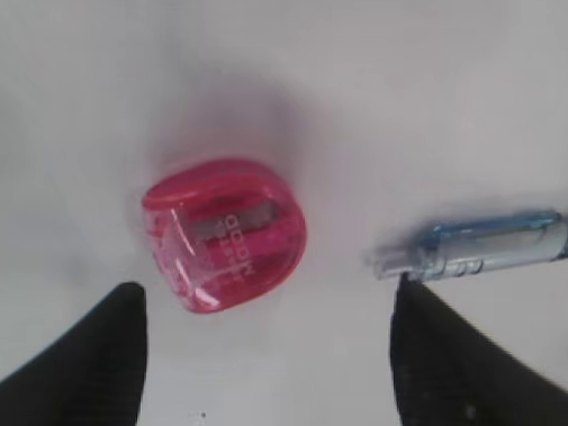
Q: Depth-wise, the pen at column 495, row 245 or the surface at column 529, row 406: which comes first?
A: the surface at column 529, row 406
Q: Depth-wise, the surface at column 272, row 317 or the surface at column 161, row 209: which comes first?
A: the surface at column 161, row 209
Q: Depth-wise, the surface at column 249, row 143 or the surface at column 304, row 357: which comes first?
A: the surface at column 249, row 143
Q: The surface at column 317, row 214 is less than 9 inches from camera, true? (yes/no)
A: yes
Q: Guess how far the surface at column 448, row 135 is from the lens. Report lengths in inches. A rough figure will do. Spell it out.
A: six inches
